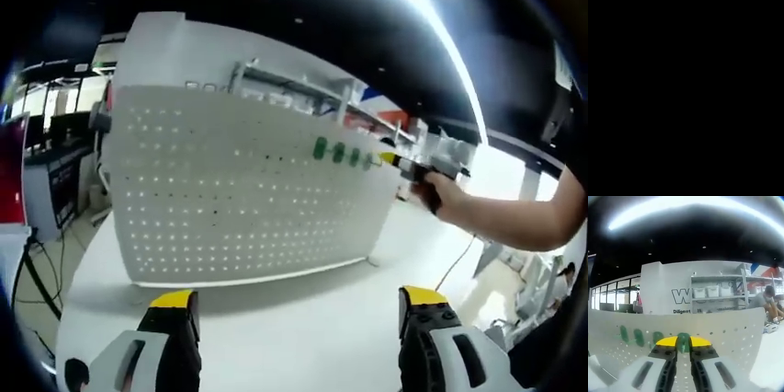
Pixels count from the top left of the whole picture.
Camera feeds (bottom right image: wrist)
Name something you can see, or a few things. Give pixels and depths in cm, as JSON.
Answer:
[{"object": "plate", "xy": [730, 331], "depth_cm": 14.1}, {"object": "green hook", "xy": [683, 338], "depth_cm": 14.6}]

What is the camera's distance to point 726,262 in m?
2.613

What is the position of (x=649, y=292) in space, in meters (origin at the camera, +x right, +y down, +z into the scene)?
(-1.140, -0.050, 2.569)

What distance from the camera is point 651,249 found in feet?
7.050

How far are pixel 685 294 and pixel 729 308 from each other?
4.826 feet

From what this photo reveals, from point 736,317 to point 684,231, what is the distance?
7.059 ft

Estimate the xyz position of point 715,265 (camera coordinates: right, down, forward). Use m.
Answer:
(0.988, -0.957, 2.648)

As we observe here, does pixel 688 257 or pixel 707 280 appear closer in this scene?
pixel 707 280

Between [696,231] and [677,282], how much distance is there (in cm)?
163.4

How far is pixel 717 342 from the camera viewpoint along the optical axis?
14.1 centimetres

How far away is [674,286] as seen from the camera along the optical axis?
106.90 inches

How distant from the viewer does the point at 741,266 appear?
2142mm

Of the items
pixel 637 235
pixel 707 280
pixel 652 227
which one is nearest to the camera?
pixel 652 227

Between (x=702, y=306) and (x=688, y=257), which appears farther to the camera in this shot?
(x=688, y=257)

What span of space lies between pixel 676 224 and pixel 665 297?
6.950 feet

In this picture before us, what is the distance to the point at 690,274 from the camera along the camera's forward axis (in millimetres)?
2708

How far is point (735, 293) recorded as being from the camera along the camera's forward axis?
251.2cm

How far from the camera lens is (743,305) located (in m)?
2.300
